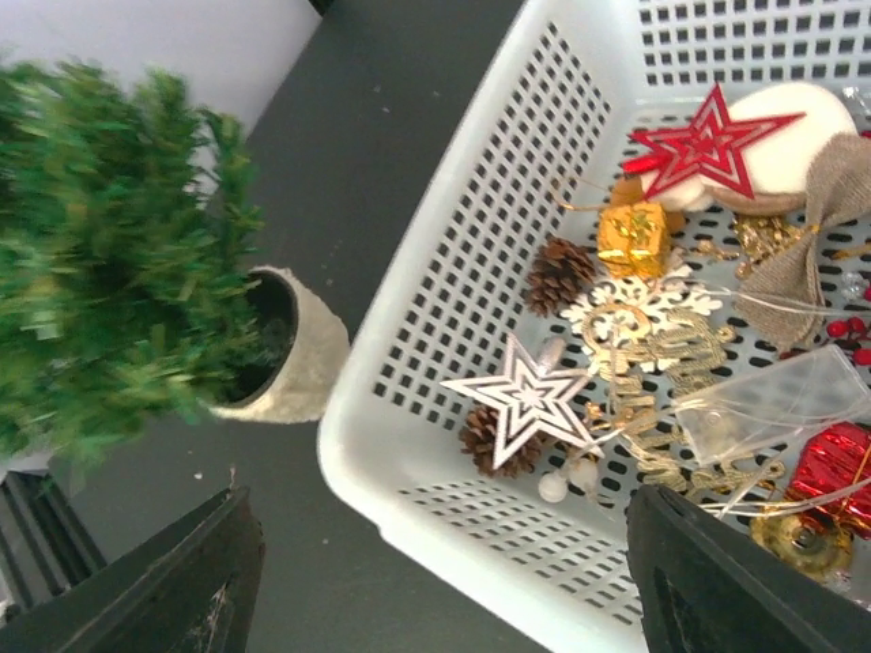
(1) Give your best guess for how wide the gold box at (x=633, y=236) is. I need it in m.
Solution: 0.040
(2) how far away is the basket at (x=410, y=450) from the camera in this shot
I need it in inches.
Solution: 11.1
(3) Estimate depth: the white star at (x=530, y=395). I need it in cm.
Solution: 29.4
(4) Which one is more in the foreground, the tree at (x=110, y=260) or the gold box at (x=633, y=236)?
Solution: tree
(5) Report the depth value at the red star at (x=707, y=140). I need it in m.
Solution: 0.303
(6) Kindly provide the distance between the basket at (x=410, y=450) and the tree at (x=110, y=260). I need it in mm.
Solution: 165
